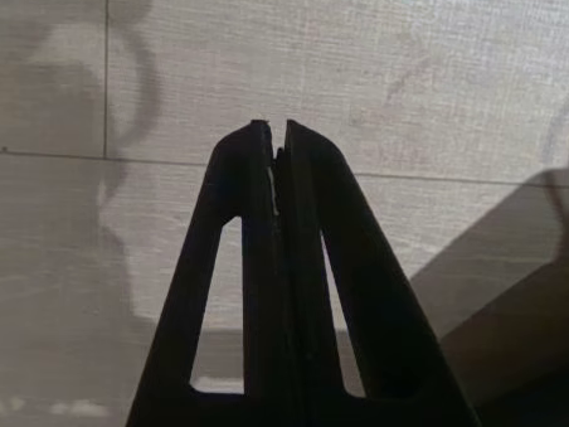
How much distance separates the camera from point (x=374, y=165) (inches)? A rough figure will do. 18 in
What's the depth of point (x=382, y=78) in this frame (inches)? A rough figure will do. 17 in
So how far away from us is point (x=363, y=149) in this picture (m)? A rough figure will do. 0.46 m
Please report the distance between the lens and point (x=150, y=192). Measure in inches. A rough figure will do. 18 in
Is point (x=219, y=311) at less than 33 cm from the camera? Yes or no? no
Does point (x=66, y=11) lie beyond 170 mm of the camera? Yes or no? yes
